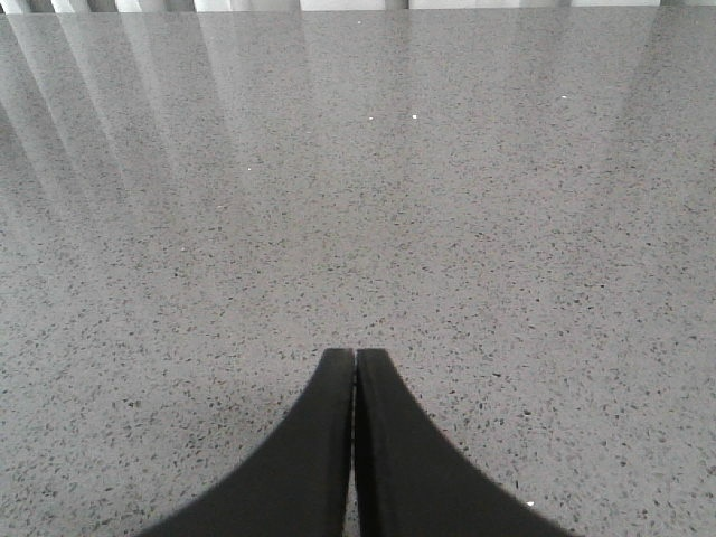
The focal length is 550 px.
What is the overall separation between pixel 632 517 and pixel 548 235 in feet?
0.582

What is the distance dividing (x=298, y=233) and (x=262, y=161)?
0.096 m

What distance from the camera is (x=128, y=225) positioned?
1.275ft

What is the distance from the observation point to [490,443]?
0.254 metres

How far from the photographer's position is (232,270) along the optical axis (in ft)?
1.148

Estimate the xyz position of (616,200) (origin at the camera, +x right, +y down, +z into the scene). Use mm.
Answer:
(180, -37, 380)

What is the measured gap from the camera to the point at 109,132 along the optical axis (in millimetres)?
483

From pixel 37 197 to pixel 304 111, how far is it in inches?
8.87

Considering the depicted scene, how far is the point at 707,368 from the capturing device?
0.914ft

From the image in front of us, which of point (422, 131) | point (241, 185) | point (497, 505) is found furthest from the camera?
point (422, 131)

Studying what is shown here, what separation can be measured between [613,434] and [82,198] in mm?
381

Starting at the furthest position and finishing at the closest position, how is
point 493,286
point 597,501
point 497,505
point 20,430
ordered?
point 493,286
point 20,430
point 597,501
point 497,505

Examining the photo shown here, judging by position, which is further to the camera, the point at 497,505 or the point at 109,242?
the point at 109,242

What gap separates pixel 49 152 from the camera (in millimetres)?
463

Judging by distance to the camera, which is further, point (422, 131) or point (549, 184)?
point (422, 131)

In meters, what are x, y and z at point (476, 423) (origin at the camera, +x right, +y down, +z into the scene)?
(0.058, 0.079, 0.262)

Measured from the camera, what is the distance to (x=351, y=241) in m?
0.364

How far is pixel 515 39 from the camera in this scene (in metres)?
0.582

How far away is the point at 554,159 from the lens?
41.9 cm

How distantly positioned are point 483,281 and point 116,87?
418mm

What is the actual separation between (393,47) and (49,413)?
0.469 meters

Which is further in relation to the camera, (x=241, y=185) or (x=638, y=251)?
(x=241, y=185)

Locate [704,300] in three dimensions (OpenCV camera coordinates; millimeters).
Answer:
(196, 25, 312)
